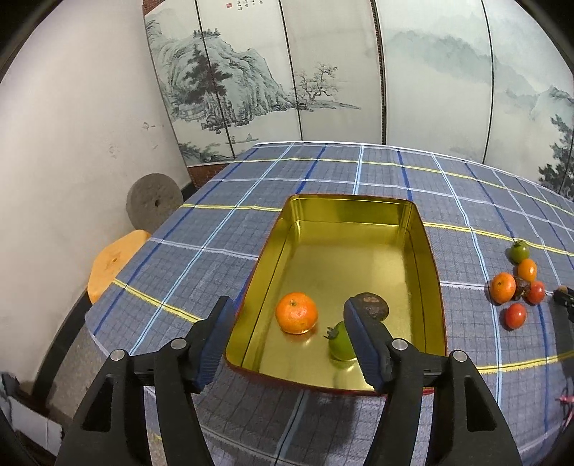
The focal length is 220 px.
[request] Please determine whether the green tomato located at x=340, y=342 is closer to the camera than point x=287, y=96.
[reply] yes
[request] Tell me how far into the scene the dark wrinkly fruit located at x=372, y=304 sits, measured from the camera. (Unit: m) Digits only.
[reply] 0.187
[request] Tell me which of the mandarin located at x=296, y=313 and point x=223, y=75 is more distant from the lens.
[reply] point x=223, y=75
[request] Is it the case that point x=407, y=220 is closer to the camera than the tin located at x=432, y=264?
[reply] no
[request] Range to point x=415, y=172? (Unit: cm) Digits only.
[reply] 41.0
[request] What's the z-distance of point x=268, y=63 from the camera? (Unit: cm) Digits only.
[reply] 88.2
